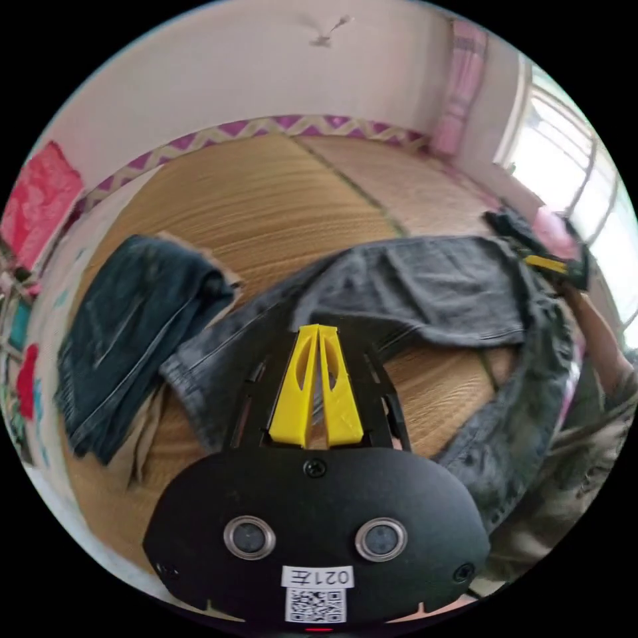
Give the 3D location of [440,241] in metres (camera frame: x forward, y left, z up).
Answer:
(0.477, -0.366, 0.254)

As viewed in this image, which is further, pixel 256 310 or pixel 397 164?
pixel 397 164

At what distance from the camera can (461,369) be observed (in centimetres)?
29.3

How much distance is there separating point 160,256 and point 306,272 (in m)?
0.286

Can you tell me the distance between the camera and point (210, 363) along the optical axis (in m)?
0.260

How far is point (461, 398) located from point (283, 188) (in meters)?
0.770

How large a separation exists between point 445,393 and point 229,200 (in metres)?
0.783

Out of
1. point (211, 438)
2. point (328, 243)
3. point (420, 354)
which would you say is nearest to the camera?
point (211, 438)

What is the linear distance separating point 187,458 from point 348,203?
28.94 inches

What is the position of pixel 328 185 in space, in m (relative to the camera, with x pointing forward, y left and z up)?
(0.578, -0.024, 0.510)

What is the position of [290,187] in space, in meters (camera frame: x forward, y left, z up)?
(0.553, 0.112, 0.482)

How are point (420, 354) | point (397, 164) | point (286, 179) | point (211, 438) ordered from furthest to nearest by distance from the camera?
point (397, 164) > point (286, 179) > point (420, 354) > point (211, 438)

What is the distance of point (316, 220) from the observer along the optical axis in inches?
17.93

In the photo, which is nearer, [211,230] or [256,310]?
[256,310]

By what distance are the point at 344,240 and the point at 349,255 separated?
78mm

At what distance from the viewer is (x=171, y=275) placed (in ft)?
0.849

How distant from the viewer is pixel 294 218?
453 millimetres

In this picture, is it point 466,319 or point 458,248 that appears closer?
point 466,319

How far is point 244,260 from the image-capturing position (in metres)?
0.375

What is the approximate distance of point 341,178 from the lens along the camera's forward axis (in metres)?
0.626

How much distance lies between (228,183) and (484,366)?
1011 millimetres

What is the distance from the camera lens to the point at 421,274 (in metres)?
0.386

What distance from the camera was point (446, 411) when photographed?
0.257 m
